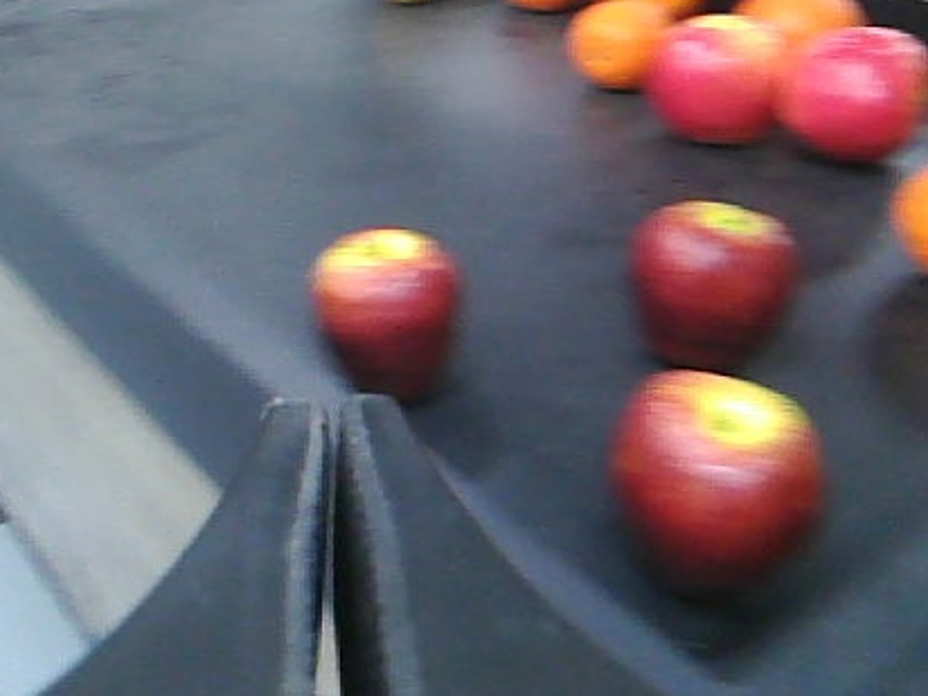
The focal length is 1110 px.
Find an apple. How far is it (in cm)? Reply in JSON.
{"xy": [717, 469], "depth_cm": 41.1}
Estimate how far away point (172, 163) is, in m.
0.84
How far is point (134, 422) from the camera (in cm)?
84.9
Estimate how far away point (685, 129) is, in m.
0.83
